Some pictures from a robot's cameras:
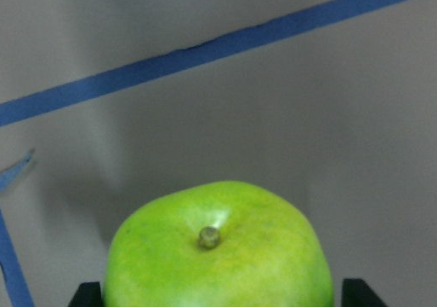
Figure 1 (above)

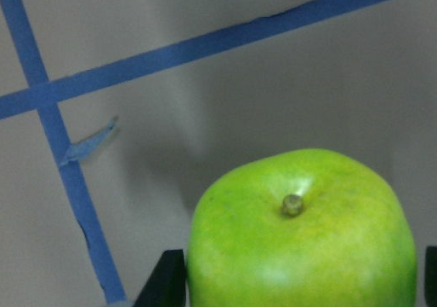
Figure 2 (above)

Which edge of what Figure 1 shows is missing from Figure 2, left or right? right
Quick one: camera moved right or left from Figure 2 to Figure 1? right
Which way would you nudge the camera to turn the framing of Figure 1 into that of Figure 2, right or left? left
